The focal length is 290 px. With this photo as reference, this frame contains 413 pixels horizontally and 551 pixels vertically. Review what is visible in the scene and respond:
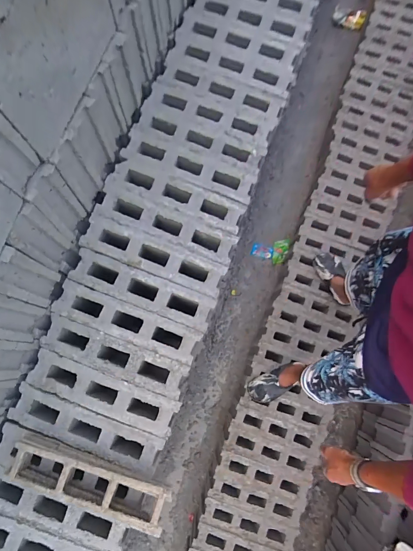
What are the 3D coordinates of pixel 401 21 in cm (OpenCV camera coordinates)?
(125.8, -160.4, 202.8)

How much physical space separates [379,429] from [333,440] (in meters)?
0.422

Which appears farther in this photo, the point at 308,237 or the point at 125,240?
the point at 308,237

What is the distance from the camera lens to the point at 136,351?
765mm

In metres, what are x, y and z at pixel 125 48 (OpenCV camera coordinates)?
(-0.211, -0.588, 0.834)

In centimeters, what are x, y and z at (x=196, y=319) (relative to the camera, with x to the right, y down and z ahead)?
(-2.7, 12.6, 78.8)

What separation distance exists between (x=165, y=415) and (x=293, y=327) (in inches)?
32.39

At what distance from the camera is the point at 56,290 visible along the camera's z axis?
0.823 meters

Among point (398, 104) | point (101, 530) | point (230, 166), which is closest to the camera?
point (101, 530)

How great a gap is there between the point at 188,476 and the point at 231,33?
6.290ft

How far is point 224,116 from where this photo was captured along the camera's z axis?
3.174 feet

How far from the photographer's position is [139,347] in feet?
2.519

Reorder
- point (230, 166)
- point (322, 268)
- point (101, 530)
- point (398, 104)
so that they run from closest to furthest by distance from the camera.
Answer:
point (101, 530) → point (230, 166) → point (322, 268) → point (398, 104)

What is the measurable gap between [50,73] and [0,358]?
62.3 centimetres

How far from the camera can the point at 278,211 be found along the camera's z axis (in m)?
1.900

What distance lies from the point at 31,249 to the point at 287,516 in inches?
55.05

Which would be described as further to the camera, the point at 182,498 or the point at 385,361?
the point at 182,498

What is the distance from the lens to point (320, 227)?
151.2cm

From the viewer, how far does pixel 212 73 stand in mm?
1022

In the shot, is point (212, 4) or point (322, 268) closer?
point (212, 4)

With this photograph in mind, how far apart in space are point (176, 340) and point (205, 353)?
83.4cm

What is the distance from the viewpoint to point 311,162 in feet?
6.362

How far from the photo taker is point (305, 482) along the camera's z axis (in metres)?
1.175
